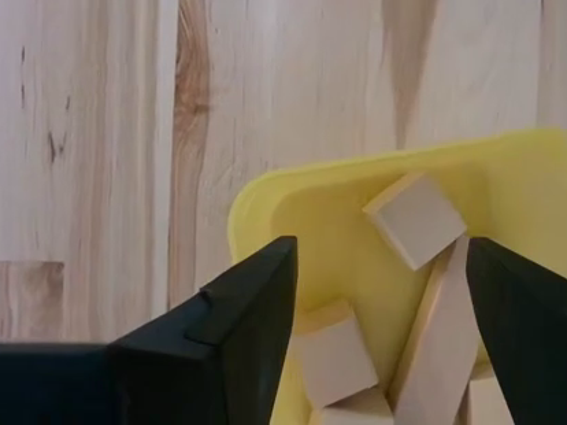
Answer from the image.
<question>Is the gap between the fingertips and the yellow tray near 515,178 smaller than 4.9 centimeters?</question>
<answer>No</answer>
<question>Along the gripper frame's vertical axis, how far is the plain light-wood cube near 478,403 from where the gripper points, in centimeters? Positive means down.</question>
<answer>10.7</answer>
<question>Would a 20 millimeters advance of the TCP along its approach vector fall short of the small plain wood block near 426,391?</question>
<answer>Yes</answer>
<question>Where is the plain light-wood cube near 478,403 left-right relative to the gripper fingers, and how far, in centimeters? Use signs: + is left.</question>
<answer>-4.8</answer>
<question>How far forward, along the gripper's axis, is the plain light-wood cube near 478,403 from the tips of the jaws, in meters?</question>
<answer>0.058</answer>
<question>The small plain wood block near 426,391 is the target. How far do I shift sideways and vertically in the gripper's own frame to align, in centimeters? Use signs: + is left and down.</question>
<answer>-2.4, 9.7</answer>
